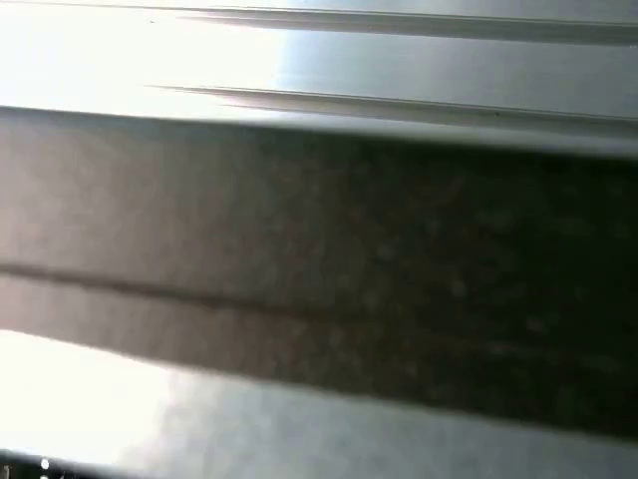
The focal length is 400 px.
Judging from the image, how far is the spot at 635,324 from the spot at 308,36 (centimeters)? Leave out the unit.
18.8
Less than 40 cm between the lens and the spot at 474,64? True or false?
true
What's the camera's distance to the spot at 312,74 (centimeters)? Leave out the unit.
18.6
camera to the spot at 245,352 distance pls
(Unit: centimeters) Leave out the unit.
17.9
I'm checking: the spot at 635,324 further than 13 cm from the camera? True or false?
true
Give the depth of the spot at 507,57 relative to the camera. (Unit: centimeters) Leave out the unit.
17.3
